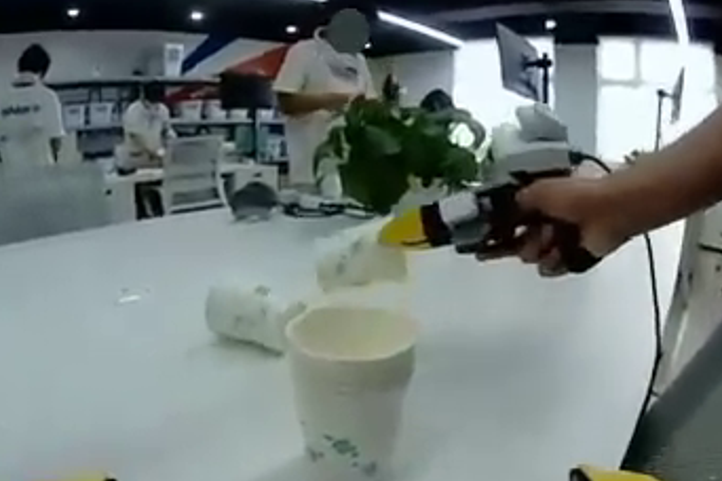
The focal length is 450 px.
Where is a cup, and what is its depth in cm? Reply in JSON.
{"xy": [362, 336], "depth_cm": 27.3}
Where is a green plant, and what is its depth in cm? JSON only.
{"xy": [389, 150], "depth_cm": 82.8}
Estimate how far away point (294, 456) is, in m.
0.291
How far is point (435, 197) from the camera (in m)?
0.934
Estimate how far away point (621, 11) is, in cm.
371.4
